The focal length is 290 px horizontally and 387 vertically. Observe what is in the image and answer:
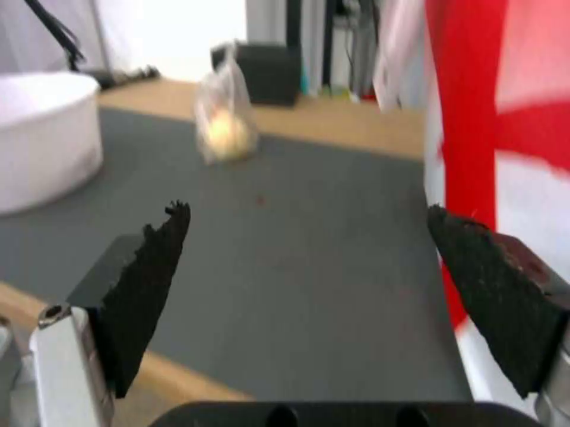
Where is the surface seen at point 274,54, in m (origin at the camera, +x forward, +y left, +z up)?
(0.682, 0.029, 0.282)

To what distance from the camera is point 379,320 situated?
290 mm

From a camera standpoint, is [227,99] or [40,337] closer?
[40,337]

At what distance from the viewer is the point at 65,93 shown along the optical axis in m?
0.48

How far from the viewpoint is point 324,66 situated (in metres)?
1.46

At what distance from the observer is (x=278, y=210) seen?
1.378ft

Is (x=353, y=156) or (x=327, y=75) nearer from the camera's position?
(x=353, y=156)

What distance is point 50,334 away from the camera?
0.07 metres

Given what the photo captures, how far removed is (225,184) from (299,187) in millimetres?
118

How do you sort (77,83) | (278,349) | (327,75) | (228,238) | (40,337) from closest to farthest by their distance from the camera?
(40,337), (278,349), (228,238), (77,83), (327,75)

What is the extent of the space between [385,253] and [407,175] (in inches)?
7.14

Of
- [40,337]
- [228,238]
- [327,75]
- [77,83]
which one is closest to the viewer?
[40,337]

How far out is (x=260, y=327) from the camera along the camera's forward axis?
0.28 metres

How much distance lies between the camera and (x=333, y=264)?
1.134 feet

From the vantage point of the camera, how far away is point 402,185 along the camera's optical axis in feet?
1.54

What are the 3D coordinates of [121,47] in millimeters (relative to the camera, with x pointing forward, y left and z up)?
(957, 549, 417)

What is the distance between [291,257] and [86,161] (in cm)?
33.1

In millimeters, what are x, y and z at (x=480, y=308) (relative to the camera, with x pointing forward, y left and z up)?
(95, -64, -23)

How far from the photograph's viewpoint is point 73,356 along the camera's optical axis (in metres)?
0.06

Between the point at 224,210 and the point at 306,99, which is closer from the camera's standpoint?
the point at 224,210

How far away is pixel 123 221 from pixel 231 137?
18.4 centimetres

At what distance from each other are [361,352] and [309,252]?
0.391 feet

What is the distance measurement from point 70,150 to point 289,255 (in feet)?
1.05
